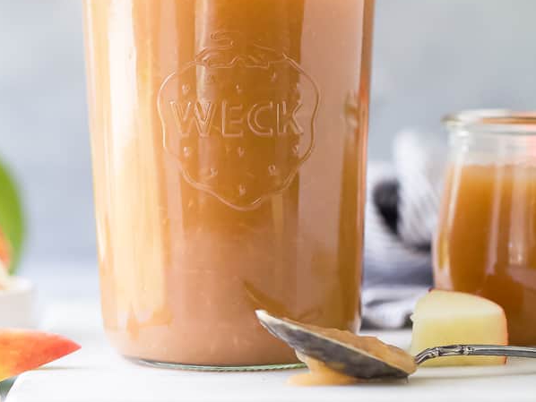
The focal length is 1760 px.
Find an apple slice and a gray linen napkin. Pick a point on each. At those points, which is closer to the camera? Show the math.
Apple slice: pixel (457, 326), depth: about 55.1 cm
Gray linen napkin: pixel (401, 229), depth: about 75.0 cm
Compare the depths: 55.1 < 75.0
Answer: apple slice
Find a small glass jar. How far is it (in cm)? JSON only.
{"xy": [226, 116], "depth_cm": 53.5}
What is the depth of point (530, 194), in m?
0.580
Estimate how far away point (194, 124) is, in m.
0.538
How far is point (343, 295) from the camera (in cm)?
55.7
